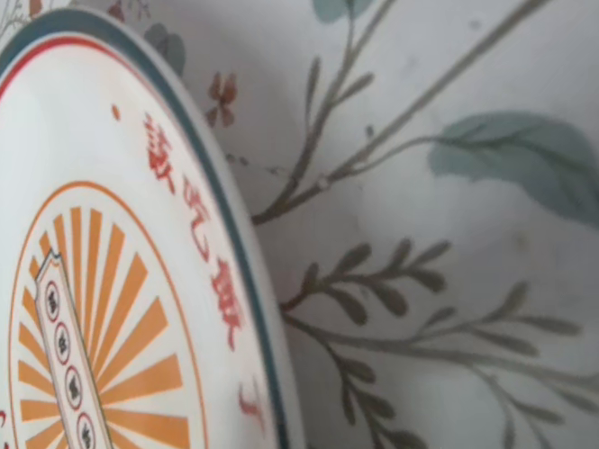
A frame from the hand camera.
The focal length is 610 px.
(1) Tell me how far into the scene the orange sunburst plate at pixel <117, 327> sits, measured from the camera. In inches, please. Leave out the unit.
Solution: 5.5
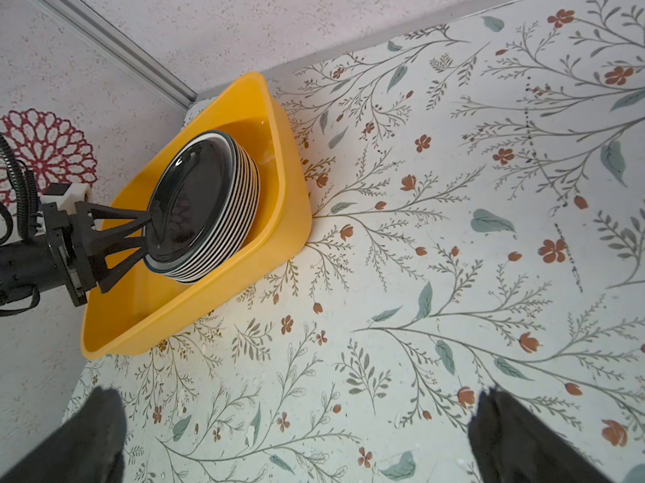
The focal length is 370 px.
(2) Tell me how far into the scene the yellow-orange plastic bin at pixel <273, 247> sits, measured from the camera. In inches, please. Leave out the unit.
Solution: 13.7
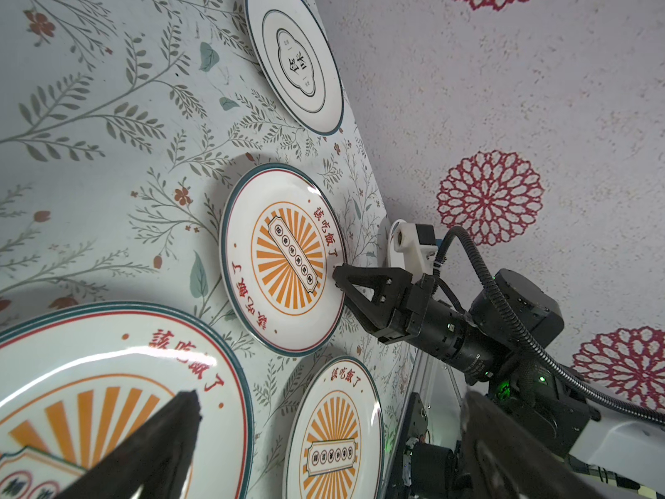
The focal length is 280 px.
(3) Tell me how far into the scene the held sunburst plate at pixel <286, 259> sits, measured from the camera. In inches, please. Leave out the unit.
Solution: 11.5
